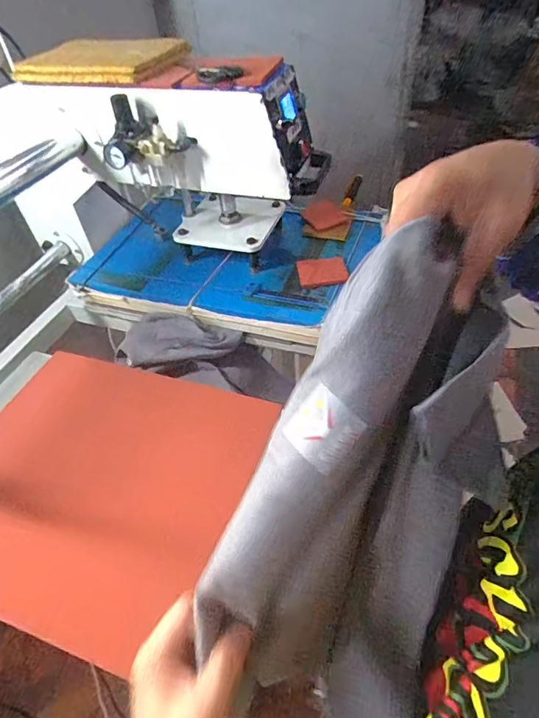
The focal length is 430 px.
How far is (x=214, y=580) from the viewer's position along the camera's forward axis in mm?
289

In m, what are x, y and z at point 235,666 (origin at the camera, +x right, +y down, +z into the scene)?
(-0.023, 0.208, 0.287)

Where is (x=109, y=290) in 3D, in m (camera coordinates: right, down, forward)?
(-0.335, -0.143, 0.893)

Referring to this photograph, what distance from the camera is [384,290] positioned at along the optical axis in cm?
25.9

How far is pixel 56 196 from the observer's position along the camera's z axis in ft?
3.09

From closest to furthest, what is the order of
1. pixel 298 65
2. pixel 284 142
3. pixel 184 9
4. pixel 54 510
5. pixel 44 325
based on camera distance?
pixel 54 510
pixel 284 142
pixel 44 325
pixel 184 9
pixel 298 65

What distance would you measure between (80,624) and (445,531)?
0.42m

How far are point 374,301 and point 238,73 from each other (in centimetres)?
58.3

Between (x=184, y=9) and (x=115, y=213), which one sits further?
(x=184, y=9)

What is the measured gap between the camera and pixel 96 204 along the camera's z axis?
961mm

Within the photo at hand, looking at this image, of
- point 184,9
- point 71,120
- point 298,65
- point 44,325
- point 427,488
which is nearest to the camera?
point 427,488

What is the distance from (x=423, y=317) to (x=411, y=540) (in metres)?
0.22

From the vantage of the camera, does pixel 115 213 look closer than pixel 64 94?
No

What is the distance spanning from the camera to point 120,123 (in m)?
0.70

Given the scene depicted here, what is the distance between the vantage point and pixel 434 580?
1.201 feet

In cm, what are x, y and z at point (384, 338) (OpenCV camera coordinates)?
(7.1, -1.3, 26.4)

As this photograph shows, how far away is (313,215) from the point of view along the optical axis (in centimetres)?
99.9

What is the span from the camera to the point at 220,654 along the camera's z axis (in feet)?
0.94

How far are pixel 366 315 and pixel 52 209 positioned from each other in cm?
94.3

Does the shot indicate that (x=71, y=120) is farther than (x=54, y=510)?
Yes

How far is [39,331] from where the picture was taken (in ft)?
3.56

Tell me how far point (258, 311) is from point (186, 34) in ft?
5.26

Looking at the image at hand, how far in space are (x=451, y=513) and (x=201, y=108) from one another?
0.67 metres
